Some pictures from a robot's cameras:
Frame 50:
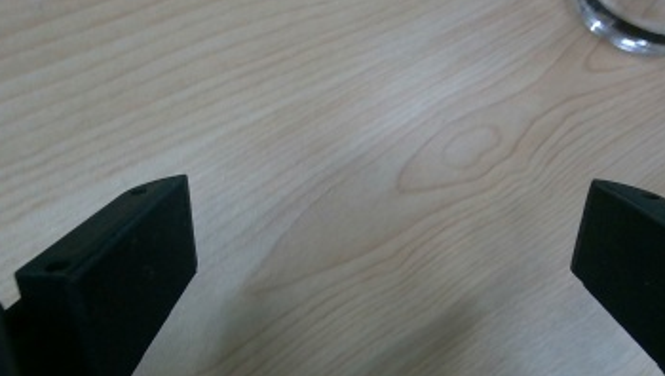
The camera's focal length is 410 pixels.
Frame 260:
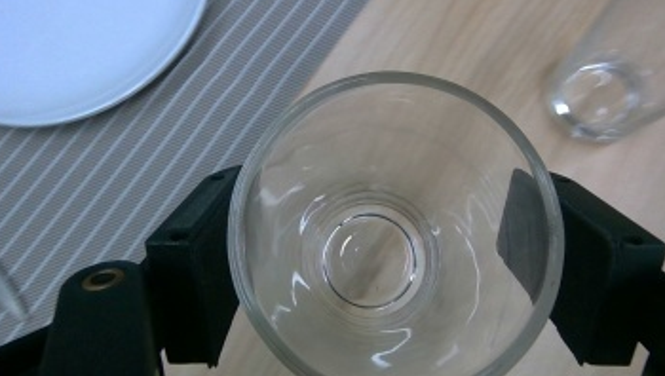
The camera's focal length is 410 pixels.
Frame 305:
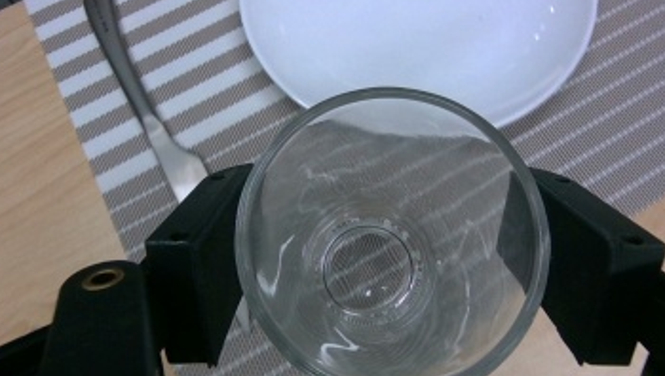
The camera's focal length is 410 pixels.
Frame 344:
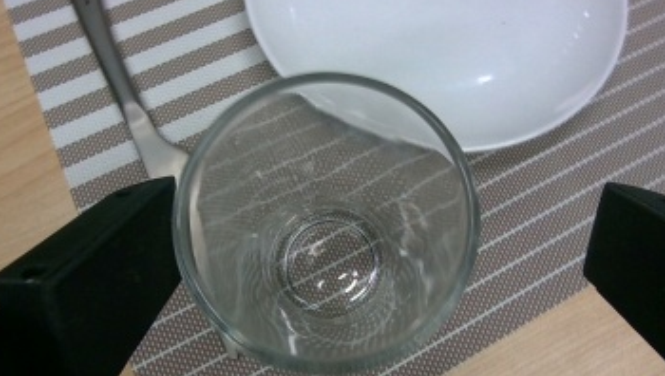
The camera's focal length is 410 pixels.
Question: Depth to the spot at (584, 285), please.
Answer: The camera sees the spot at (584, 285) at a depth of 7.3 inches.

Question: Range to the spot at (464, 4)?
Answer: The spot at (464, 4) appears at a camera distance of 8.7 inches.

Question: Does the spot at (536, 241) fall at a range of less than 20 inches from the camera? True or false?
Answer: True.

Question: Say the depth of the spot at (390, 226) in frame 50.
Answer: The spot at (390, 226) in frame 50 is at a depth of 5.1 inches.

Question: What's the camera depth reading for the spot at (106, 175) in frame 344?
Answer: Seen from the camera, the spot at (106, 175) in frame 344 lies at a depth of 7.9 inches.

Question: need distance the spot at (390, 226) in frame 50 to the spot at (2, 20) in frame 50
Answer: The spot at (2, 20) in frame 50 lies at a distance from the spot at (390, 226) in frame 50 of about 6.6 inches.

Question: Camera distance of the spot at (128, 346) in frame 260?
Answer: The distance from the camera to the spot at (128, 346) in frame 260 is 2.2 inches.

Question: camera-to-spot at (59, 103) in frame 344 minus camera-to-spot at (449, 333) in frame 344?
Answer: From the viewpoint, the spot at (59, 103) in frame 344 is farther than the spot at (449, 333) in frame 344 by approximately 1.1 inches.

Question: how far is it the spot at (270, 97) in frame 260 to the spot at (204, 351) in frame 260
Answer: As the crow flies, the spot at (270, 97) in frame 260 to the spot at (204, 351) in frame 260 is 7.8 inches.

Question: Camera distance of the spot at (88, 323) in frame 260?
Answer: The spot at (88, 323) in frame 260 sits 2.4 inches from the camera.

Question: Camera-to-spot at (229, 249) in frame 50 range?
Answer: Measured from the camera, the spot at (229, 249) in frame 50 is 4.9 inches away.

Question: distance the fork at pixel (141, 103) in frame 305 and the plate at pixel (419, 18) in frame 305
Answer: The 3D distance between the fork at pixel (141, 103) in frame 305 and the plate at pixel (419, 18) in frame 305 comes to 6.6 inches.

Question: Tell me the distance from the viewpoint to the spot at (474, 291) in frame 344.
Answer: The picture puts the spot at (474, 291) in frame 344 at a depth of 7.3 inches.

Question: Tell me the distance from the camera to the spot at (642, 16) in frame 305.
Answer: The distance between the lens and the spot at (642, 16) in frame 305 is 9.1 inches.

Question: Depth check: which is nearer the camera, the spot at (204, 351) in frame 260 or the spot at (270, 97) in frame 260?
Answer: Of the spot at (204, 351) in frame 260 and the spot at (270, 97) in frame 260, the lower depth value goes to the spot at (204, 351) in frame 260.

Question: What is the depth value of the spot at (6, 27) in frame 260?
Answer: The depth of the spot at (6, 27) in frame 260 is 11.0 inches.

